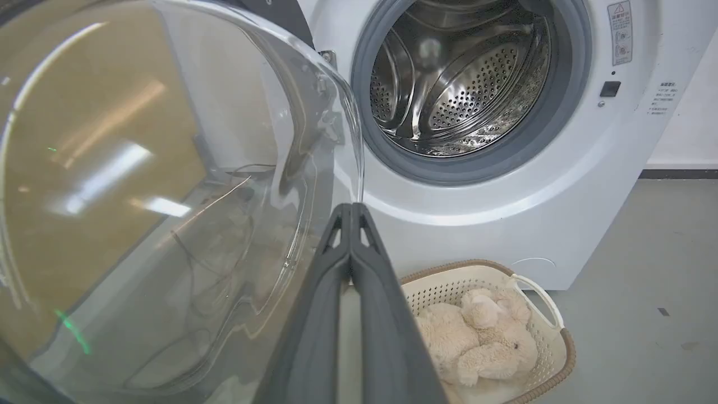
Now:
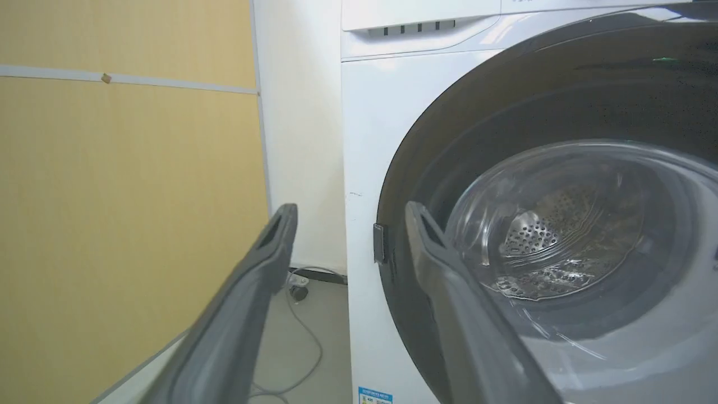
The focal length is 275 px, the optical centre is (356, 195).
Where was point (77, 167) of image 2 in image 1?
out of view
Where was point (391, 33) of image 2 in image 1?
out of view
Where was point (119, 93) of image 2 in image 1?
out of view
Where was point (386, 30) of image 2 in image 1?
out of view
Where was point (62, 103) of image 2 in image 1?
out of view
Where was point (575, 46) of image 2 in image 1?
out of view
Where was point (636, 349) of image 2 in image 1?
[531, 186]
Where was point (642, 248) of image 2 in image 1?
[543, 98]
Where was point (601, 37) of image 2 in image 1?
out of view
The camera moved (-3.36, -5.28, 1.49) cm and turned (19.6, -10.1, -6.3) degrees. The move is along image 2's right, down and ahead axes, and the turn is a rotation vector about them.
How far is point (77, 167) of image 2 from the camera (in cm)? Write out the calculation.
Same point in image 1: out of view, so can't triangulate
Depth ≈ 51.8 cm
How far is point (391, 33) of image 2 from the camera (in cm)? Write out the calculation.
Same point in image 1: out of view, so can't triangulate
Depth ≈ 36.0 cm
